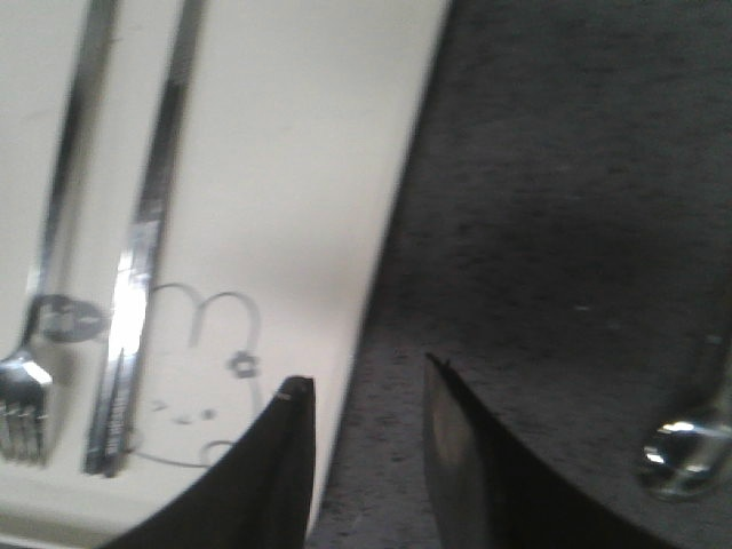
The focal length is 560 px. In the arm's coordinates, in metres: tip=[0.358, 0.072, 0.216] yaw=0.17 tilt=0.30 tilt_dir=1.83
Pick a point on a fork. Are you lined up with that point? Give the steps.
Fork: at (26, 382)
Where the gripper would land: (382, 327)
Gap right in the picture ≈ -0.132 m
Gap up in the picture ≈ -0.015 m
Picture right, in the arm's axes = (cos(yaw), sin(yaw)) = (cos(0.17), sin(0.17)) = (0.986, 0.169)
Picture up, in the arm's axes = (-sin(yaw), cos(yaw)) = (-0.169, 0.986)
Move = gap right × picture right + gap up × picture up = -0.132 × (0.986, 0.169) + (-0.015) × (-0.169, 0.986) = (-0.128, -0.037) m
Target = tip + move = (0.358, 0.072) + (-0.128, -0.037) = (0.230, 0.035) m
Distance to move = √((-0.128)² + (-0.037)²) = 0.133 m
Lined up (within 0.02 m)? 0.133 ≥ 0.02, so no
